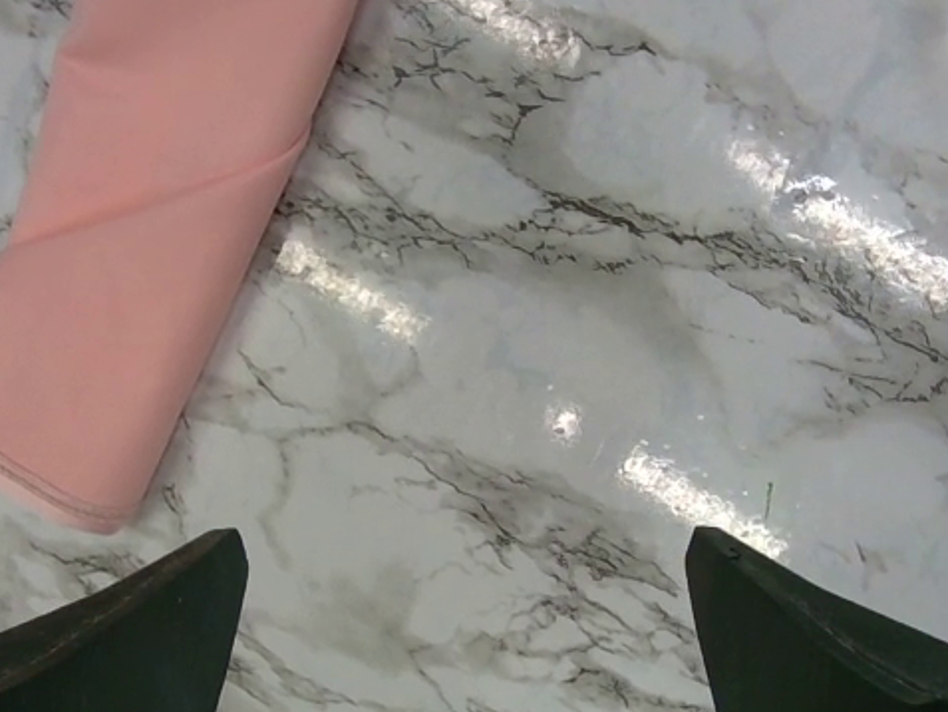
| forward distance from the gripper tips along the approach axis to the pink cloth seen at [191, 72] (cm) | 16.2 |
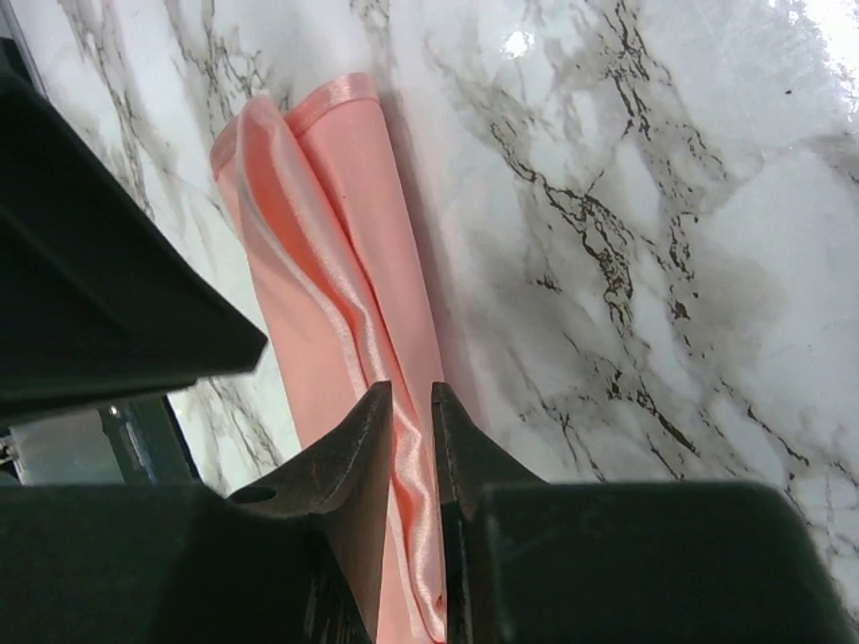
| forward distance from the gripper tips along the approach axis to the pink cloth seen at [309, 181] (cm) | 6.5 |
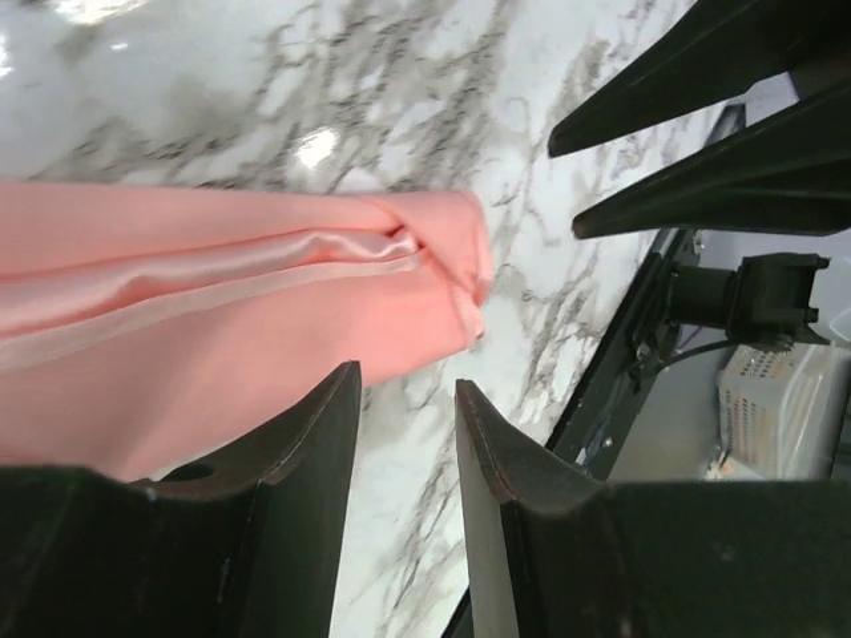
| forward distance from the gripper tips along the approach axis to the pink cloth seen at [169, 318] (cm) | 2.3 |
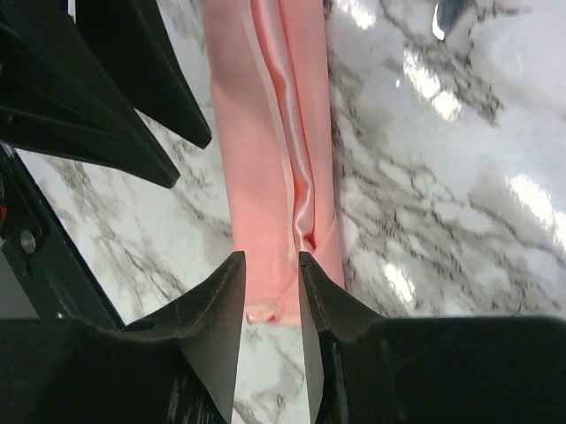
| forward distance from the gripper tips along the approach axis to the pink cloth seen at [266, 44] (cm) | 14.2 |
